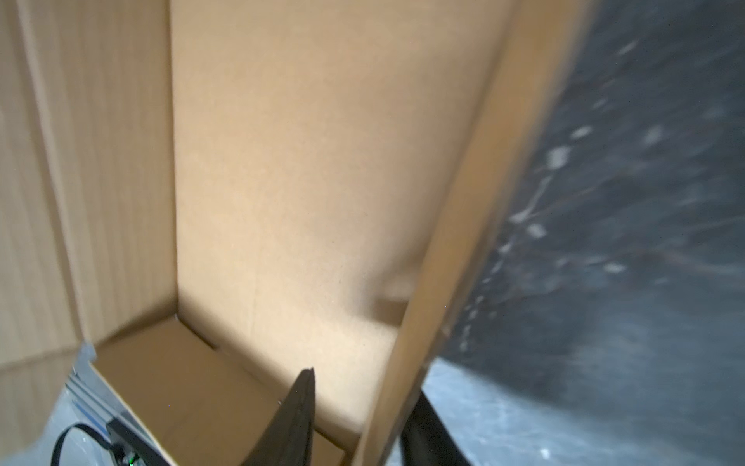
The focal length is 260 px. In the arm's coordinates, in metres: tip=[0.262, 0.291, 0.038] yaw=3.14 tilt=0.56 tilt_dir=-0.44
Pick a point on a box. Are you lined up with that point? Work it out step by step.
Box: pixel (262, 166)
Where the gripper would land: (383, 338)
Gap right in the image ≈ -0.059 m
Gap up in the image ≈ 0.071 m
Image right, in the arm's axes = (cos(yaw), sin(yaw)) = (cos(3.14), sin(3.14)) = (-1.000, 0.002)
Image up, in the arm's axes = (-sin(yaw), cos(yaw)) = (-0.002, -1.000)
Move = gap right × image right + gap up × image up = -0.059 × (-1.000, 0.002) + 0.071 × (-0.002, -1.000) = (0.059, -0.071) m
Goal = tip + move = (0.262, 0.291) + (0.059, -0.071) = (0.321, 0.220) m
Length of the move = √(0.059² + (-0.071)²) = 0.092 m
Lined up (within 0.02 m)? 0.092 ≥ 0.02, so no
